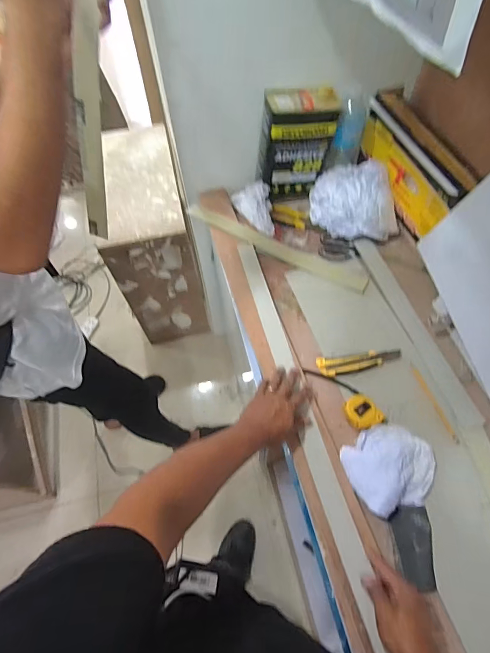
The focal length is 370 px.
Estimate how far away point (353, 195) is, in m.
0.88
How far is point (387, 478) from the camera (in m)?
0.64
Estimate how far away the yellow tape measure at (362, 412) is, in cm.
70.8
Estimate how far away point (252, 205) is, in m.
0.90
